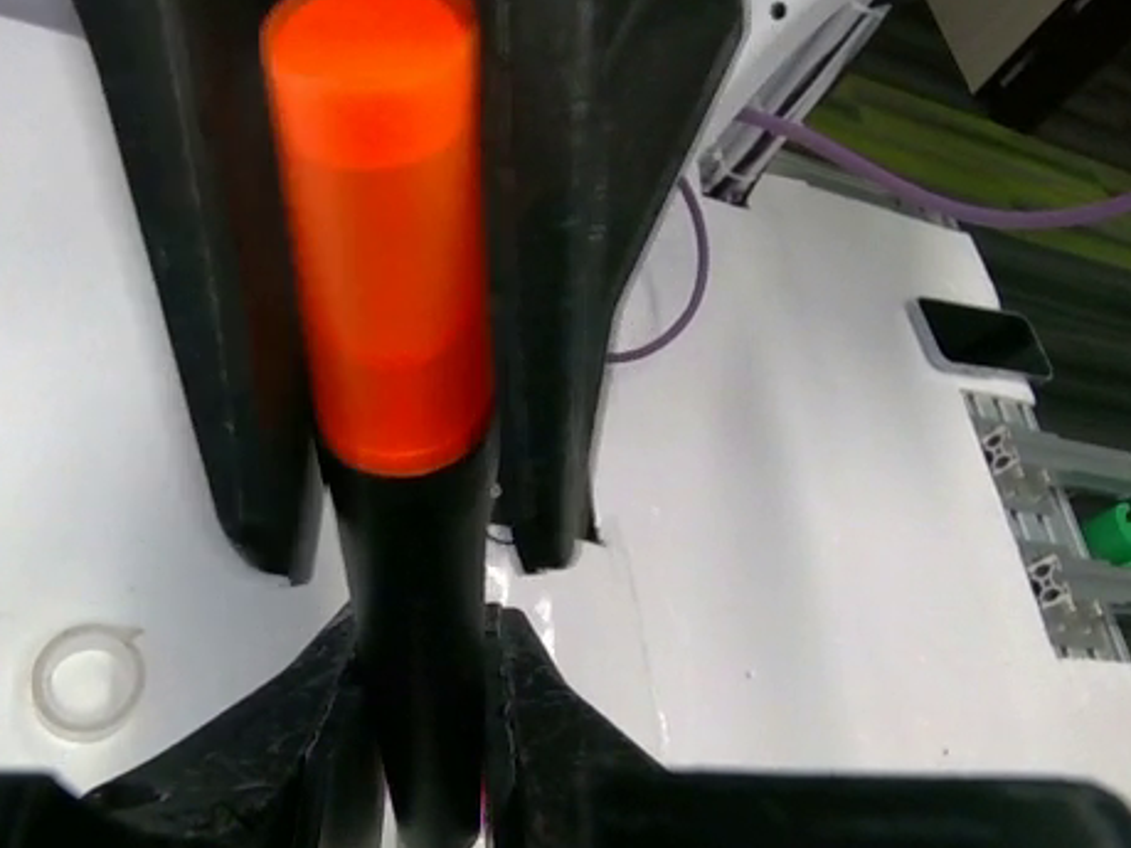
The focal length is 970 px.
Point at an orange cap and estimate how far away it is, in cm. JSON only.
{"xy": [368, 53], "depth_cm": 6.5}
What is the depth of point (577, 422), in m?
0.079
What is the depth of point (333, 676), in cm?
10.8
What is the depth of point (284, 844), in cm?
6.4
